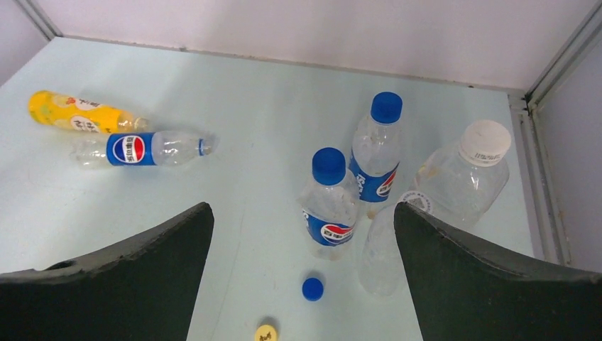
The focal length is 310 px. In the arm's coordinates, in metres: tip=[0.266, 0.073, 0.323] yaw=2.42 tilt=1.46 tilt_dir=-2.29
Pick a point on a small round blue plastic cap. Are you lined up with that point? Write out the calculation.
Small round blue plastic cap: at (312, 284)
Where the gripper would land if lowered straight down: (316, 311)
Gap right in the image ≈ -0.004 m
Gap up in the image ≈ 0.034 m
Image right, in the arm's axes = (cos(yaw), sin(yaw)) = (cos(2.42), sin(2.42)) = (-0.751, 0.661)
Image up, in the arm's axes = (-sin(yaw), cos(yaw)) = (-0.661, -0.751)
Move = gap right × image right + gap up × image up = -0.004 × (-0.751, 0.661) + 0.034 × (-0.661, -0.751) = (-0.019, -0.028) m
New position = tip + move = (0.266, 0.073) + (-0.019, -0.028) = (0.247, 0.045) m
Length of the move = √((-0.019)² + (-0.028)²) = 0.034 m
Lined up (within 0.02 m)? 0.034 ≥ 0.02, so no
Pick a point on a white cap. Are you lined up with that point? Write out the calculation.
White cap: at (485, 140)
Where the gripper would land if lowered straight down: (316, 311)
Gap right in the image ≈ 0.160 m
Gap up in the image ≈ 0.104 m
Image right, in the arm's axes = (cos(yaw), sin(yaw)) = (cos(2.42), sin(2.42)) = (-0.751, 0.661)
Image up, in the arm's axes = (-sin(yaw), cos(yaw)) = (-0.661, -0.751)
Move = gap right × image right + gap up × image up = 0.160 × (-0.751, 0.661) + 0.104 × (-0.661, -0.751) = (-0.189, 0.028) m
New position = tip + move = (0.266, 0.073) + (-0.189, 0.028) = (0.077, 0.101) m
Length of the move = √((-0.189)² + 0.028²) = 0.191 m
Lined up (within 0.02 m)? 0.191 ≥ 0.02, so no
